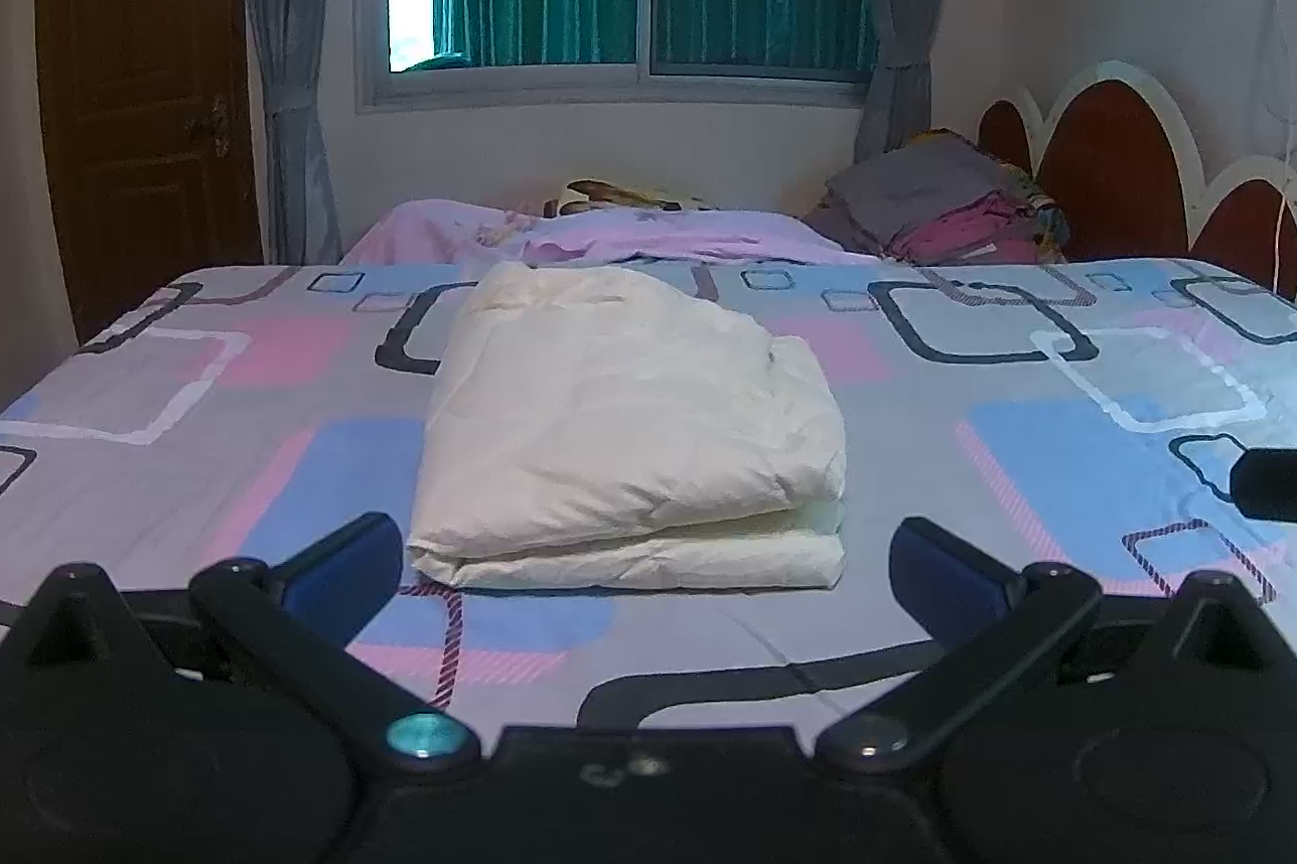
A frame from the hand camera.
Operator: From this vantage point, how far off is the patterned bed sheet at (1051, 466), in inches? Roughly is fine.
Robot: 22 in
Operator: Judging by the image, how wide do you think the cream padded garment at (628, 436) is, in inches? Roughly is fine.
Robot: 11 in
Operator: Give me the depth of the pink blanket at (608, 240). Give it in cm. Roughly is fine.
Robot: 117 cm
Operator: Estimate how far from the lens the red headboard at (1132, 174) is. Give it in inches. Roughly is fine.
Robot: 63 in
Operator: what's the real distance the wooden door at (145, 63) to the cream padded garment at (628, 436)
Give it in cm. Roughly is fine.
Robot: 234 cm
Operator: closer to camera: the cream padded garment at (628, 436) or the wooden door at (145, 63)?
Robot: the cream padded garment
